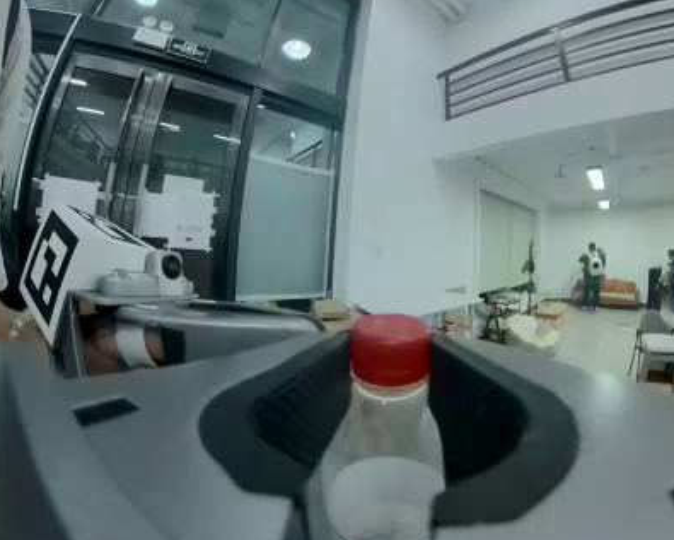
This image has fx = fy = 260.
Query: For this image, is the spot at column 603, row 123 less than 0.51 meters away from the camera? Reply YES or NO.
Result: NO.
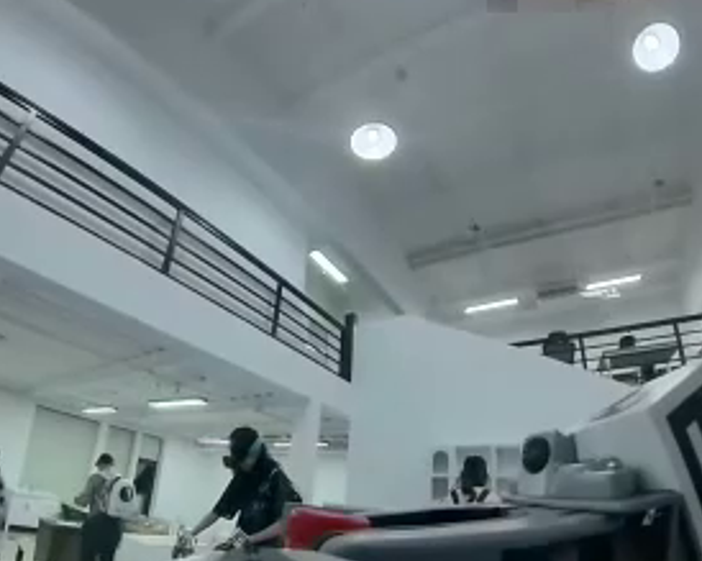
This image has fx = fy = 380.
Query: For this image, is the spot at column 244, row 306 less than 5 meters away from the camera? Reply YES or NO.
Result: YES.
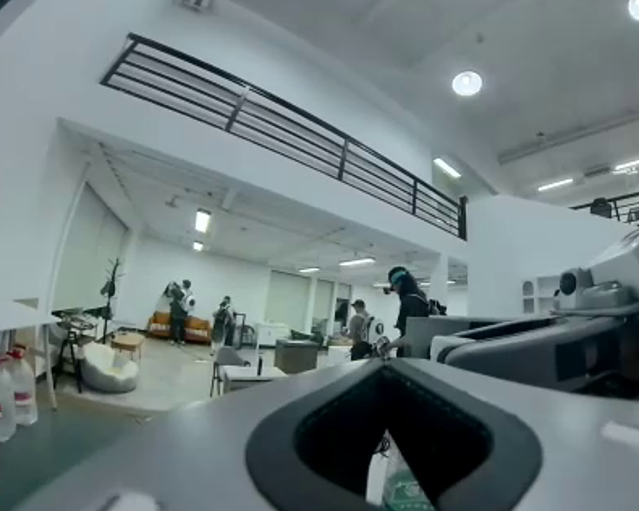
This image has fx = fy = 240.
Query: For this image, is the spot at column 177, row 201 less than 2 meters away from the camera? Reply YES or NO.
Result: NO.
